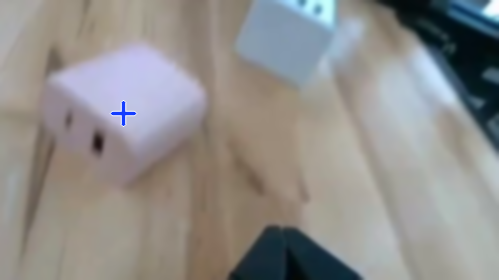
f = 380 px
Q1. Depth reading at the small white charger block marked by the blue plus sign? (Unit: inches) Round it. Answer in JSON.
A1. {"result_in": 5}

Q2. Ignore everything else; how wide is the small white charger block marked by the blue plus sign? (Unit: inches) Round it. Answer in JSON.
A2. {"result_in": 2}

